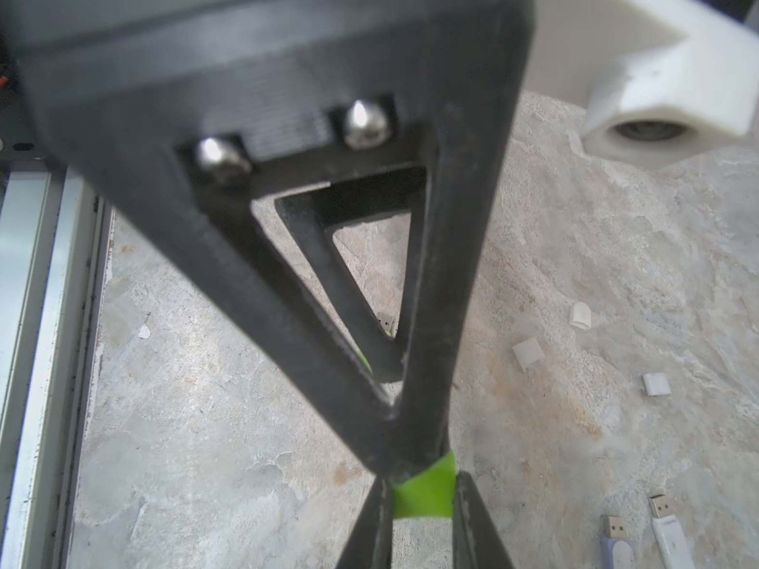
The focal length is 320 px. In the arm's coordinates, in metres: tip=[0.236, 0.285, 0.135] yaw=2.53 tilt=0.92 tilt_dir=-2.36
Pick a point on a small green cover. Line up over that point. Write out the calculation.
Small green cover: pixel (423, 491)
Going straight down, the gripper lands at: (423, 487)
Gap right in the image ≈ -0.003 m
Gap up in the image ≈ 0.000 m
Image right, in the arm's axes = (cos(yaw), sin(yaw)) = (cos(2.53), sin(2.53)) = (-0.819, 0.574)
Image up, in the arm's axes = (-sin(yaw), cos(yaw)) = (-0.574, -0.819)
Move = gap right * image right + gap up * image up = -0.003 * (-0.819, 0.574) + 0.000 * (-0.574, -0.819) = (0.002, -0.002) m
Target = tip + move = (0.236, 0.285) + (0.002, -0.002) = (0.238, 0.283) m
Distance to move = sqrt(0.002^2 + (-0.002)^2) = 0.003 m
Lined up already (within 0.02 m)? 0.003 < 0.02, so yes
